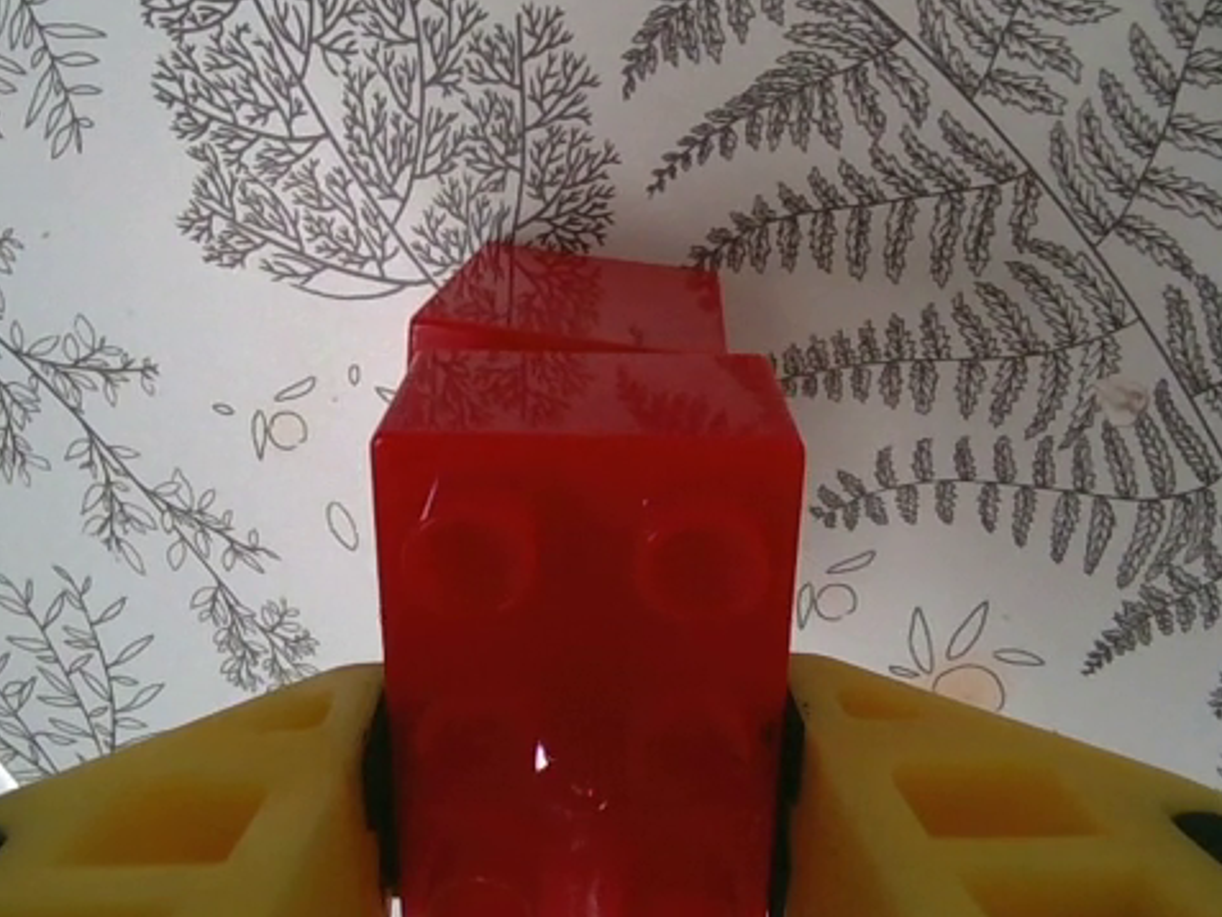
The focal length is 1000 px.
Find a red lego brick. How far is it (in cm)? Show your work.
Position in the image: (587, 508)
Edges: (385, 646), (787, 646)
Apparent size = 787 − 385 = 402 px
Actual size ≈ 3.1 cm
Depth = focal length × actual size / apparent size = 1000 × 3.1 / 402 = 7.7 cm
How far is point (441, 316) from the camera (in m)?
0.11
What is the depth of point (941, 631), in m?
0.14
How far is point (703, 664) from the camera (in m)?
0.08
